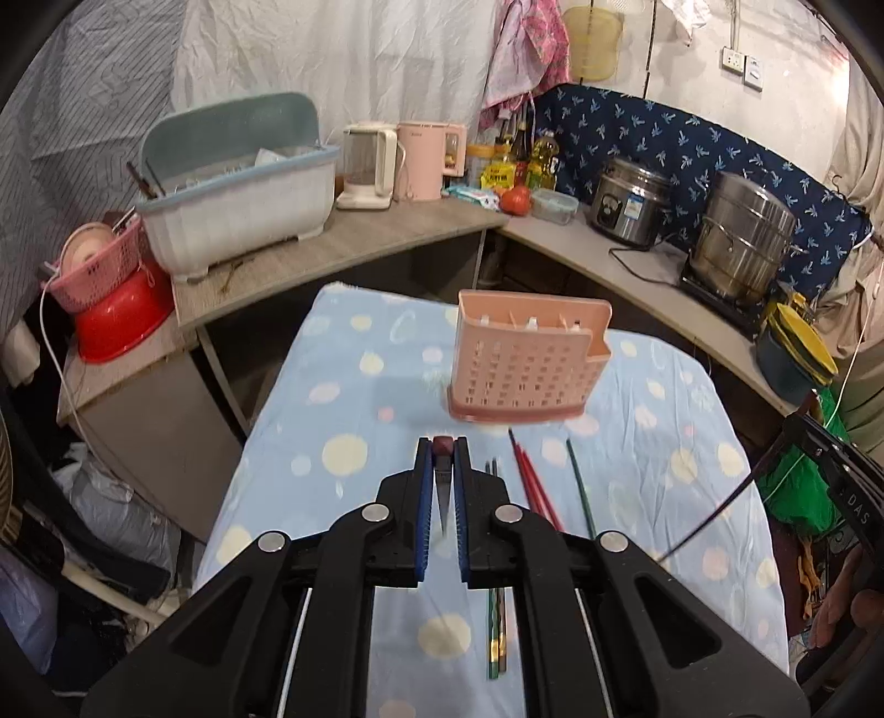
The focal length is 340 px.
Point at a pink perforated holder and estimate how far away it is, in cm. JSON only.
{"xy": [514, 372], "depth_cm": 36.8}
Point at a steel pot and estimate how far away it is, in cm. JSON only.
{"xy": [630, 200], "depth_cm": 82.3}
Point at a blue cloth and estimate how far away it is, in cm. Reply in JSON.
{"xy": [596, 125], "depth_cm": 99.9}
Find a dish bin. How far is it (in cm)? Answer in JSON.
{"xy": [228, 202], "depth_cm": 45.1}
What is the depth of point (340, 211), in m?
0.78
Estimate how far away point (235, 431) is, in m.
0.68
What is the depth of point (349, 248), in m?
0.62
